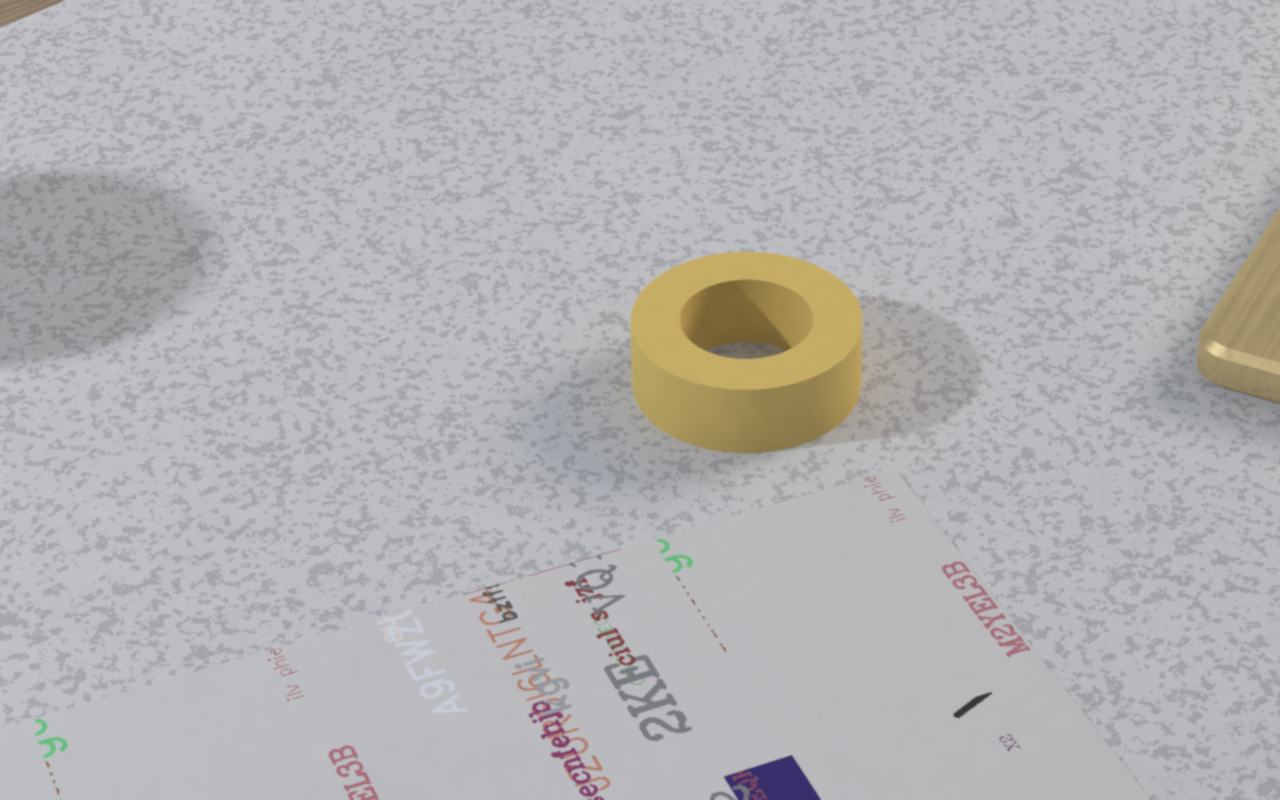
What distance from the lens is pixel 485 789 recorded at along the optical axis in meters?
0.644

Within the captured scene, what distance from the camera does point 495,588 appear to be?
694mm

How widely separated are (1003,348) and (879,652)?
0.115 m

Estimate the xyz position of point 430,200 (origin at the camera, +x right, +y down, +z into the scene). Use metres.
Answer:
(-0.055, -0.053, 0.817)

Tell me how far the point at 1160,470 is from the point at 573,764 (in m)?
0.165

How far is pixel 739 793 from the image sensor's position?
2.104 ft

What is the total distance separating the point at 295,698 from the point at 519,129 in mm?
227

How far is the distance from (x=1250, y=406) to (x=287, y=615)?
0.234 metres

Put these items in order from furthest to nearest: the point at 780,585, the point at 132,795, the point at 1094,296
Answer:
the point at 1094,296, the point at 780,585, the point at 132,795

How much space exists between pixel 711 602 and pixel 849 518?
0.043 meters

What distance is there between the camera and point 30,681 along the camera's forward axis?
0.674 m

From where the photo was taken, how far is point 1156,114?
841mm

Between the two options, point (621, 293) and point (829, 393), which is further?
point (621, 293)

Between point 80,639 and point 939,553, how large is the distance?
19.3cm

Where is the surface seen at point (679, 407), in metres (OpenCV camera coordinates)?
(0.009, 0.002, 0.728)

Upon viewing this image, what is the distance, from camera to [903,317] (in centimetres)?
77.1

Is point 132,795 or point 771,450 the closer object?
point 132,795

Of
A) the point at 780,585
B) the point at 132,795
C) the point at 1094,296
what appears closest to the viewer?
the point at 132,795

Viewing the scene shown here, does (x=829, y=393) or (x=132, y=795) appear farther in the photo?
(x=829, y=393)

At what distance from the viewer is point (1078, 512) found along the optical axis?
27.96 inches

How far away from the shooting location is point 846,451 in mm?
730

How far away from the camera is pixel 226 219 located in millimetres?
812

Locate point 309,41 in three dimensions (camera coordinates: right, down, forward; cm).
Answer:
(-9.4, -10.2, 88.2)
